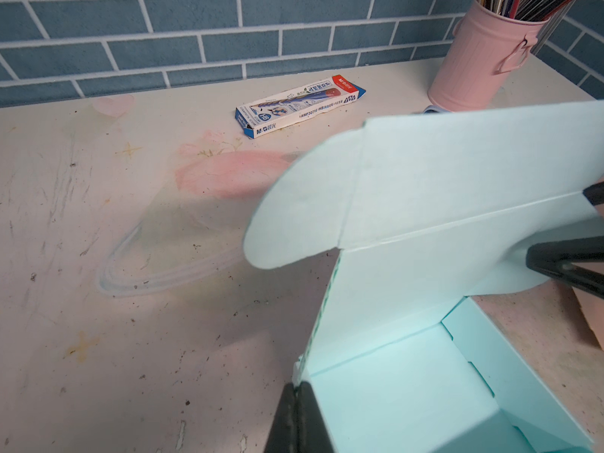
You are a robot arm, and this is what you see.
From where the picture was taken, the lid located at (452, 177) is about 86 millimeters away.
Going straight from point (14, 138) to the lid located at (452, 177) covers 476 millimeters.
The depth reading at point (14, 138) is 315 millimeters.
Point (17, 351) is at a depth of 191 millimeters.
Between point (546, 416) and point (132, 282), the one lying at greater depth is point (132, 282).
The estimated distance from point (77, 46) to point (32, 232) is 259 millimeters.
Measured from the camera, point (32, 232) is 249 millimeters away.
